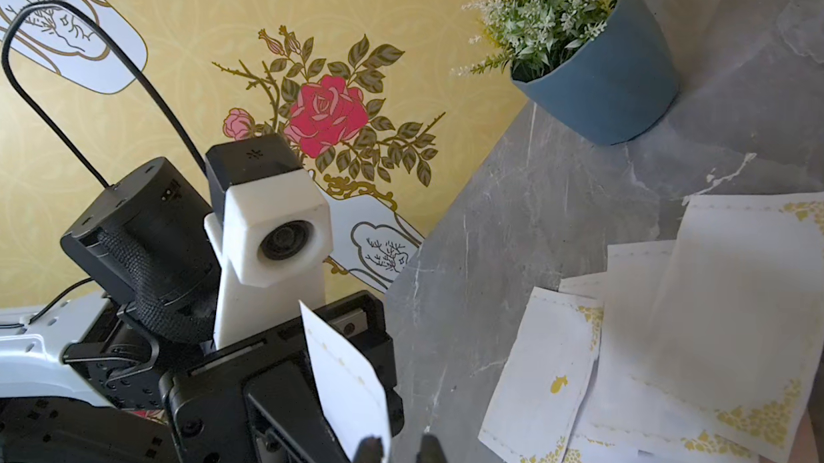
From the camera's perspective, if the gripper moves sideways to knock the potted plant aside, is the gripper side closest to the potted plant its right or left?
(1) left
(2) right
2

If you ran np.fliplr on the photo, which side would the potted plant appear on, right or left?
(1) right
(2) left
2

